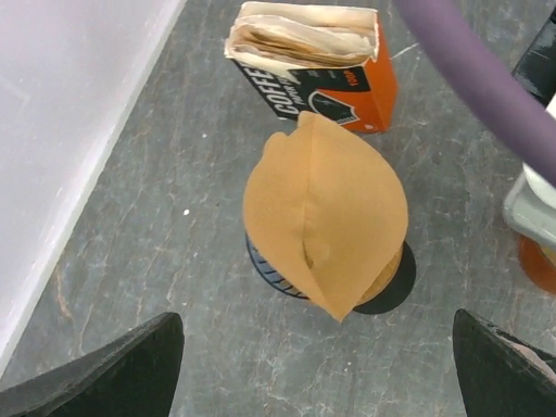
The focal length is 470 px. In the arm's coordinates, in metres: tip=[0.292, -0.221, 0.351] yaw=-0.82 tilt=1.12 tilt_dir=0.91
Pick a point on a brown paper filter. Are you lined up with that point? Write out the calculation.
Brown paper filter: pixel (325, 200)
Going straight down, the gripper lands at: (428, 348)
Offset right in the image ~ -0.045 m
Offset up in the image ~ 0.095 m
Image right, in the arm's axes = (cos(yaw), sin(yaw)) = (cos(-0.82), sin(-0.82)) = (0.682, -0.731)
Image up, in the arm's axes = (-sin(yaw), cos(yaw)) = (0.731, 0.682)
Move = offset right * image right + offset up * image up = -0.045 * (0.682, -0.731) + 0.095 * (0.731, 0.682) = (0.039, 0.098) m
Goal = tip + move = (0.292, -0.221) + (0.039, 0.098) = (0.331, -0.123) m
Length of the move = sqrt(0.039**2 + 0.098**2) = 0.105 m
Lined up (within 0.02 m)? 0.105 >= 0.02, so no
